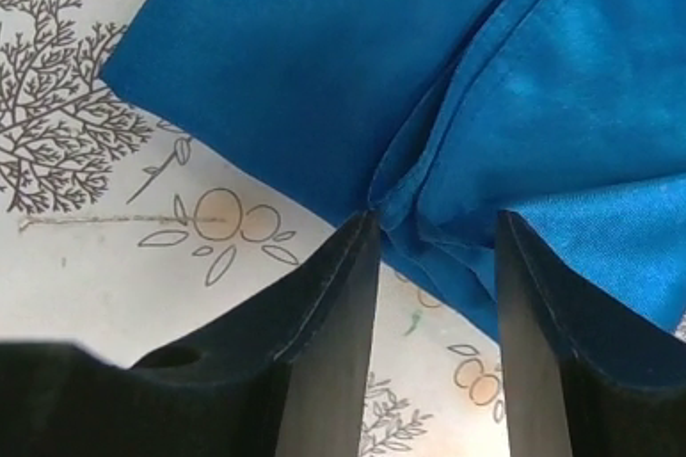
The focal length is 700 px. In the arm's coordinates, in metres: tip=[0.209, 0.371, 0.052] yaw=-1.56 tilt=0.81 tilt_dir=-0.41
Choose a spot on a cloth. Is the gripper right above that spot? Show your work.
Cloth: at (569, 13)
Going straight down, the gripper lands at: (402, 206)
Error right in the image ~ 0.045 m
Error up in the image ~ 0.046 m
Image right, in the arm's axes = (cos(yaw), sin(yaw)) = (cos(-1.56), sin(-1.56)) = (0.011, -1.000)
Image up, in the arm's axes = (-sin(yaw), cos(yaw)) = (1.000, 0.011)
Move = error right * image right + error up * image up = 0.045 * (0.011, -1.000) + 0.046 * (1.000, 0.011) = (0.046, -0.044) m
Goal = tip + move = (0.209, 0.371) + (0.046, -0.044) = (0.255, 0.327) m
Distance to move = sqrt(0.046**2 + (-0.044)**2) = 0.064 m
Lined up (within 0.02 m)? 0.064 >= 0.02, so no
